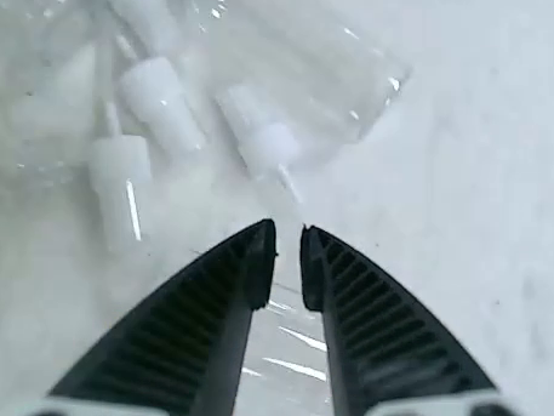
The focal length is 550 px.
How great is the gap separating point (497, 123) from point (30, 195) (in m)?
0.218

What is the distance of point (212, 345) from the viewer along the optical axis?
0.101 meters

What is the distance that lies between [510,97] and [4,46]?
0.240 meters

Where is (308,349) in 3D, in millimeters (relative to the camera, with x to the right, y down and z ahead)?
(13, 59, 231)

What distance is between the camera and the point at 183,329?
10.3 cm

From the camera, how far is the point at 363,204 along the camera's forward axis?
0.249 meters

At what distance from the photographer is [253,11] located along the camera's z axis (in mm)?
262

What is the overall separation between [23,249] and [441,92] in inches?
7.96

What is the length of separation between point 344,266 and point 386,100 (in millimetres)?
157

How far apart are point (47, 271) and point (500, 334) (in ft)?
0.640

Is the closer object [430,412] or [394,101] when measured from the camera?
[430,412]

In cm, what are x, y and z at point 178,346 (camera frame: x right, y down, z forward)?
(-1.7, 2.4, 9.8)

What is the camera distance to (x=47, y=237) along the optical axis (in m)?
0.226

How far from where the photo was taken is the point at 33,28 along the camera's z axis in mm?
243

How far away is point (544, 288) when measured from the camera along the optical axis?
0.253 m

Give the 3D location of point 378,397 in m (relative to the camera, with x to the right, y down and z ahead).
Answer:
(0.016, 0.030, 0.086)

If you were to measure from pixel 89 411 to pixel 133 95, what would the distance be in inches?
7.20

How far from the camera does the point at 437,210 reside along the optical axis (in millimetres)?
254

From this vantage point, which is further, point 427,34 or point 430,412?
point 427,34

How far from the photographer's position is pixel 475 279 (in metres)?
0.249

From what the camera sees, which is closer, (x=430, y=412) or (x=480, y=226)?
(x=430, y=412)
